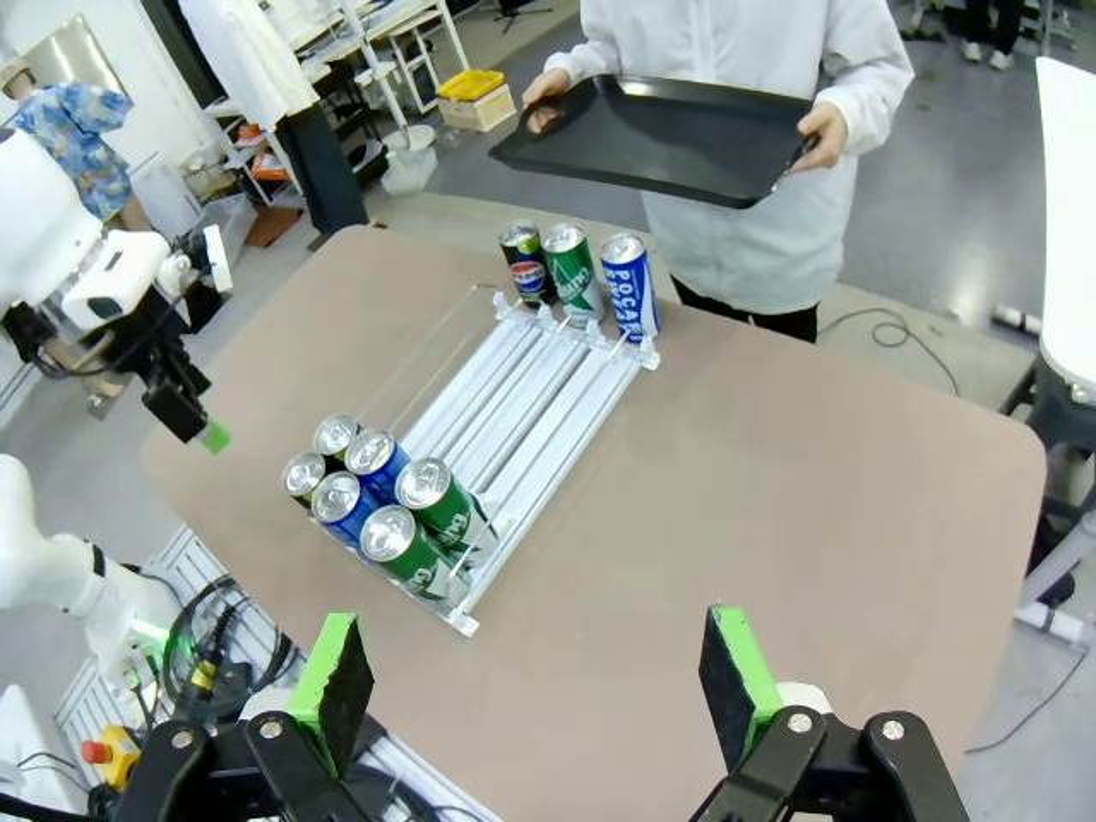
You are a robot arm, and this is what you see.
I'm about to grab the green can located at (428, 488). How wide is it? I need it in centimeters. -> Approx. 4.9 centimeters.
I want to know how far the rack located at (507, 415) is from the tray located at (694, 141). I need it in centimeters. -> Approx. 38.0 centimeters.
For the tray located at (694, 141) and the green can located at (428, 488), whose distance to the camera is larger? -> The tray.
